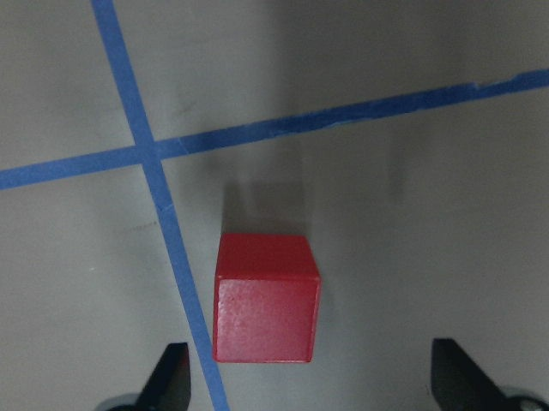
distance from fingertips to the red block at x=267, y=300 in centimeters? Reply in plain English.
It measures 3.6 centimetres.
